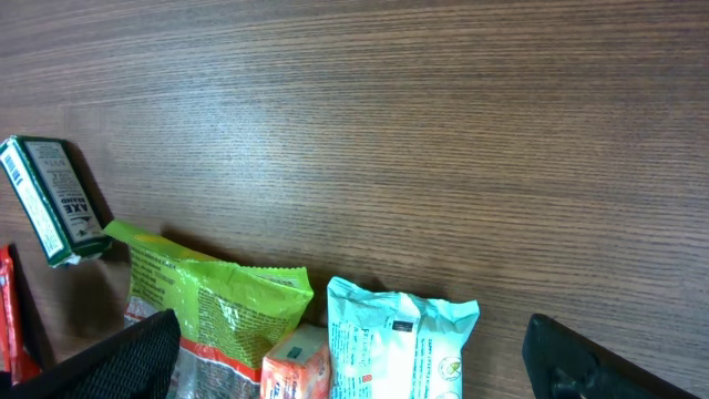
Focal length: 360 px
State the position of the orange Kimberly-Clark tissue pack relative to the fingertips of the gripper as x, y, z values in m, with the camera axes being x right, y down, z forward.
(-0.027, 0.048, 0.086)

